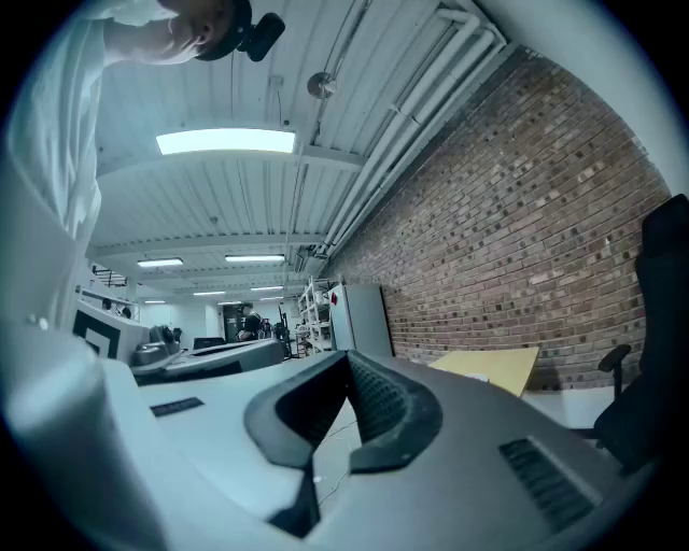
How far is point 478,290 to point 224,288 in m? Return JSON. Answer: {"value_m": 5.12}
What's the spatial distance between point 478,273 and point 398,276 in m? Return JSON. Answer: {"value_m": 0.91}
Work out how far point 475,212 is from the camera's viewpoint. Give it in m. Return JSON. Answer: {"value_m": 0.98}
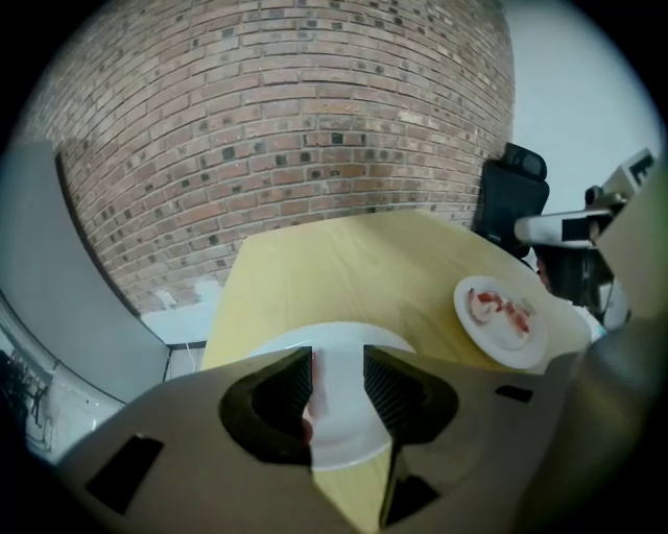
How far is point 241,315 to the brick wall seen at 312,125 in m? Return JSON. Answer: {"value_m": 0.60}
What's the spatial distance between point 312,316 and point 407,137 in m? Return JSON. Answer: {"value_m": 0.76}
Work out how far the brick wall seen at 312,125 is from the camera's viewpoint. Give it in m. Return JSON. Answer: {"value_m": 0.42}
